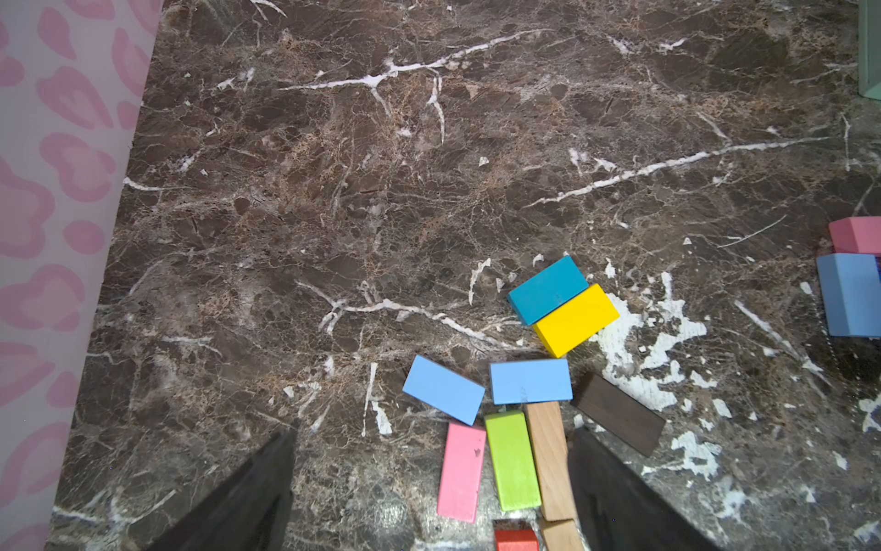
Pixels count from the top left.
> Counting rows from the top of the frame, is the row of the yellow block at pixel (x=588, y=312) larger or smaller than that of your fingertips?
smaller
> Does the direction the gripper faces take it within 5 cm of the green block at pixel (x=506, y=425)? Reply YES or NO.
NO
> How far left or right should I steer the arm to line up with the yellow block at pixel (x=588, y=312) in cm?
right by 12.7 cm
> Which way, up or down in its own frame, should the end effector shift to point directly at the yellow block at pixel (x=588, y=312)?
down
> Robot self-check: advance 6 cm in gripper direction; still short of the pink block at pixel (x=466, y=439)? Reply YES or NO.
YES
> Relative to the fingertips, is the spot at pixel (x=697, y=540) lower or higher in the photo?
lower
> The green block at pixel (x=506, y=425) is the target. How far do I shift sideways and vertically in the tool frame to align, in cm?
right by 5.7 cm and down by 11.5 cm
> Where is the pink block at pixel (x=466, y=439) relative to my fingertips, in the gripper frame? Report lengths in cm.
right by 2.7 cm, down by 12.3 cm and forward by 9.5 cm
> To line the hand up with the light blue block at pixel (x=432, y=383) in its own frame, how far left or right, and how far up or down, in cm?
right by 0.1 cm and down by 9.5 cm
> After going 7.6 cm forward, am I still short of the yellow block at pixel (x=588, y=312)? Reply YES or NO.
YES
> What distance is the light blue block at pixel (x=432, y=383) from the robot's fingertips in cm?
about 15.3 cm
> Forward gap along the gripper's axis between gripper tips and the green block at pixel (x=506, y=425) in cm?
about 9.9 cm
